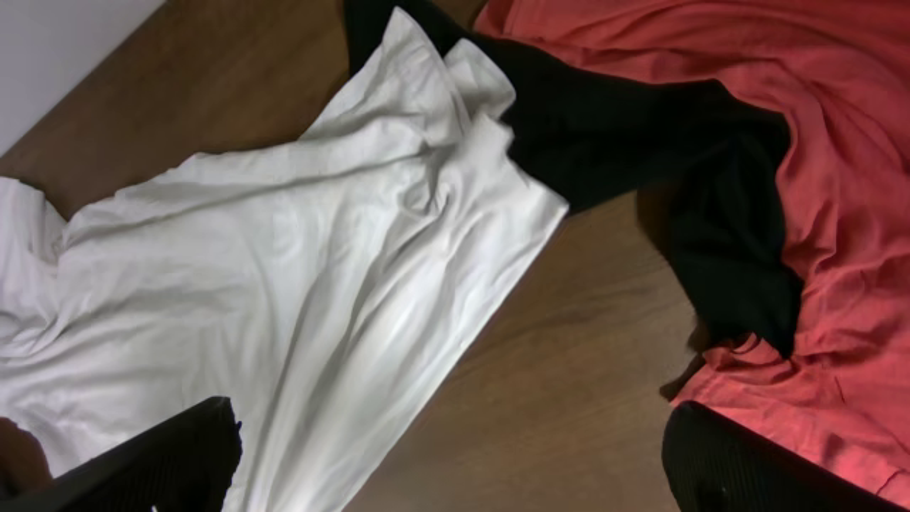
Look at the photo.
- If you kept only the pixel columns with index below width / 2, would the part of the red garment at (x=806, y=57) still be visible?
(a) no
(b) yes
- (a) no
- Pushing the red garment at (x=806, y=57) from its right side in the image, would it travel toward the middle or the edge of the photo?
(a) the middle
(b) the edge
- (a) the middle
